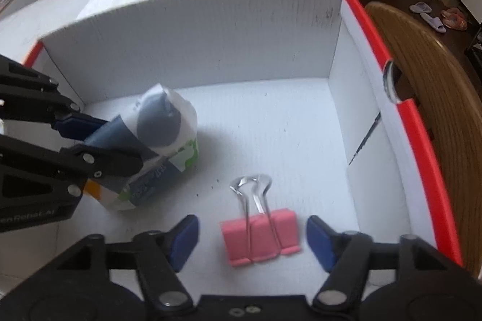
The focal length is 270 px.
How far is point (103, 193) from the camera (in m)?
0.17
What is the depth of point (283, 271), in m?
0.19
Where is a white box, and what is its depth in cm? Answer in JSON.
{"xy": [280, 70], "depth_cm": 25.4}
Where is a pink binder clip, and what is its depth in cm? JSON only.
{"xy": [262, 236], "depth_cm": 18.1}
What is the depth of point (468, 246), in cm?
17.5
